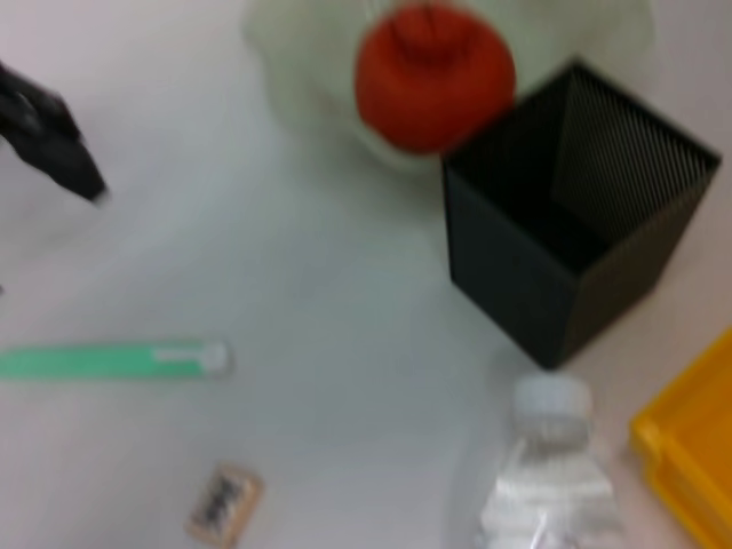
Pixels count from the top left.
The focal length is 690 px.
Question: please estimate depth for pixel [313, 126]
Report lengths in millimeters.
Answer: Maybe 420 mm.

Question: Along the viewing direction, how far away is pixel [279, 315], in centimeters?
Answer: I'd say 36.2 cm.

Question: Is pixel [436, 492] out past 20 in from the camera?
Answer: No

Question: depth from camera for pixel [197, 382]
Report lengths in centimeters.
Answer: About 35.0 cm.

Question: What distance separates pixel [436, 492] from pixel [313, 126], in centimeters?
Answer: They're about 22.6 cm apart.

